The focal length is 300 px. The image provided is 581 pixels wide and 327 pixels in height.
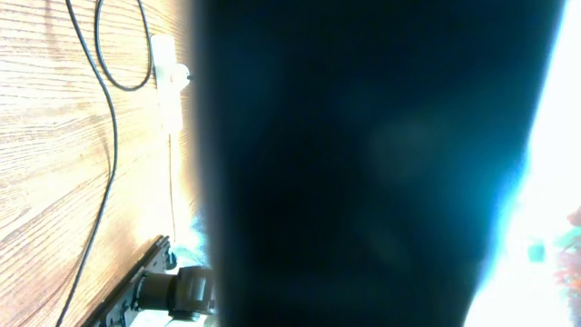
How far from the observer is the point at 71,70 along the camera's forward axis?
381mm

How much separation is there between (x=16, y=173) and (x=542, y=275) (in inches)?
63.69

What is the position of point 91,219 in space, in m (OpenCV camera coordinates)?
(-0.298, 0.082, 0.436)

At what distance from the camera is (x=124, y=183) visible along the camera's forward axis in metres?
0.519

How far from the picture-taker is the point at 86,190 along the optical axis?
0.424 m

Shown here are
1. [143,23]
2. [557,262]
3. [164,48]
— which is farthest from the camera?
[557,262]

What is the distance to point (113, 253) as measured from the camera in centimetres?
49.6

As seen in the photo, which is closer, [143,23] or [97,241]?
[97,241]

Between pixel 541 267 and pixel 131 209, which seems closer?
pixel 131 209

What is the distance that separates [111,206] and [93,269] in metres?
0.098

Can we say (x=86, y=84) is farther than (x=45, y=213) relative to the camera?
Yes

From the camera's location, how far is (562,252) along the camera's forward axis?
114.9cm

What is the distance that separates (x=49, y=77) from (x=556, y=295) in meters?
1.689

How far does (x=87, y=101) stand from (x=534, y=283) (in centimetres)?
158.8

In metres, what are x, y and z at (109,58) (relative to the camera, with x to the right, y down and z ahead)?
(-0.284, -0.165, 0.457)

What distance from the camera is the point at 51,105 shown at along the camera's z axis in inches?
13.92

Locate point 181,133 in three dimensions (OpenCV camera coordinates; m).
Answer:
(-0.282, -0.081, 0.757)

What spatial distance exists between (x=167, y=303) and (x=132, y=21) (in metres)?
0.496

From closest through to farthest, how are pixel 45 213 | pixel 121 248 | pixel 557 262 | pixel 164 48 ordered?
pixel 45 213 < pixel 121 248 < pixel 164 48 < pixel 557 262

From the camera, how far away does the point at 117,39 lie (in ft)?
1.558

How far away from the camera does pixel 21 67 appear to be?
1.030 ft

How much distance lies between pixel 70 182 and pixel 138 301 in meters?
0.249

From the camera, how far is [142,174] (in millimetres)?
574
